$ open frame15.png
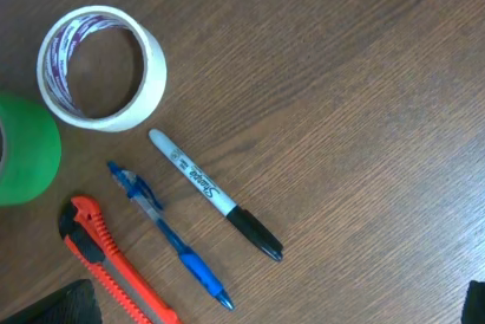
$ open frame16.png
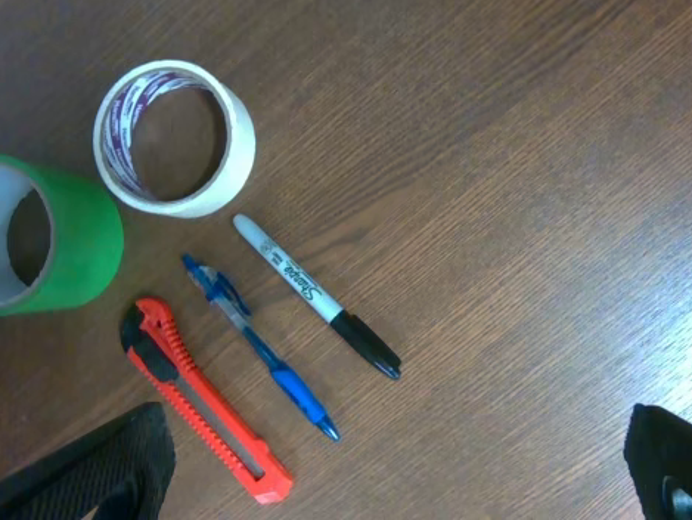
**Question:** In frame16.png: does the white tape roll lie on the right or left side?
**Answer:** left

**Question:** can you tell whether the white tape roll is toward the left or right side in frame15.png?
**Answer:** left

